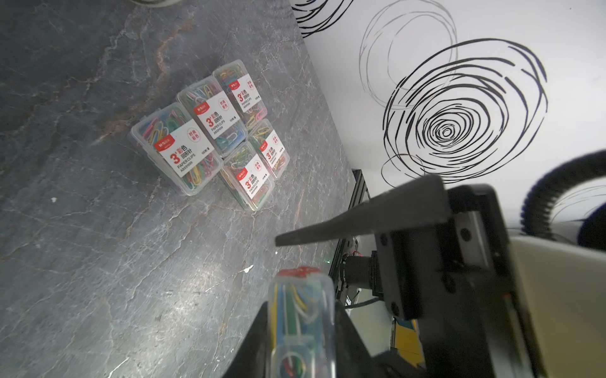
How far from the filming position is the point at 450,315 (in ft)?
0.316

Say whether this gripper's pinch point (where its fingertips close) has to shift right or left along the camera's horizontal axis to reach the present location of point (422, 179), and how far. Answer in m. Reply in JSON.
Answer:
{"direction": "right", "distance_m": 0.051}

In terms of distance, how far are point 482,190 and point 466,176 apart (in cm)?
58.9

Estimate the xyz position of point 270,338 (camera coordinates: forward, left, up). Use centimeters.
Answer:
(7.2, 1.0, -4.7)

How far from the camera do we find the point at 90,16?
0.168m

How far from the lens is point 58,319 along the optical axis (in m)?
0.138

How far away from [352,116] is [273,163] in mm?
366

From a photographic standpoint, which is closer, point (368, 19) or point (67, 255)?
point (67, 255)

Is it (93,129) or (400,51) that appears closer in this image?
(93,129)

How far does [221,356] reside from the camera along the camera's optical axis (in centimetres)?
22.6

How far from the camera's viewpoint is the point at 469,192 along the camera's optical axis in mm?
99

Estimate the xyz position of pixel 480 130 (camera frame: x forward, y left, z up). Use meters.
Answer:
(0.490, -0.417, 0.132)

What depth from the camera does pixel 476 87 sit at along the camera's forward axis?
0.447 metres

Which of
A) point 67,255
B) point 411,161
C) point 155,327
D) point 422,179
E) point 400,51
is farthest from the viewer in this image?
point 411,161

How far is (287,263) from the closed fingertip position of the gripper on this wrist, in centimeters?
24.3

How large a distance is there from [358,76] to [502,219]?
50.5cm

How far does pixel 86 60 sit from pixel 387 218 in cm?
24.0

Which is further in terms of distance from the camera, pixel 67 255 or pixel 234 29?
pixel 234 29

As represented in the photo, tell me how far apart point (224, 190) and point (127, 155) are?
0.316ft

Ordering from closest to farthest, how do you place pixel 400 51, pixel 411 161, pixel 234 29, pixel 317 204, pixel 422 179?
1. pixel 422 179
2. pixel 234 29
3. pixel 317 204
4. pixel 400 51
5. pixel 411 161

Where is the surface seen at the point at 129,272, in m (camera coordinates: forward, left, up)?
(0.170, 0.138, -0.061)

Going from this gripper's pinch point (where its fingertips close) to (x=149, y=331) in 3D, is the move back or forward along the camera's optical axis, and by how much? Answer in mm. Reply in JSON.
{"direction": "forward", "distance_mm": 82}

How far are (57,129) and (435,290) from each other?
25.6 cm

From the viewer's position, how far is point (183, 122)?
196mm

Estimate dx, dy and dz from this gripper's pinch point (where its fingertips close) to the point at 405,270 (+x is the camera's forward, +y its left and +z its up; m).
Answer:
(0.033, -0.063, 0.006)

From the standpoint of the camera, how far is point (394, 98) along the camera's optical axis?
515 millimetres

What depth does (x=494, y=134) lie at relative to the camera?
0.485 metres
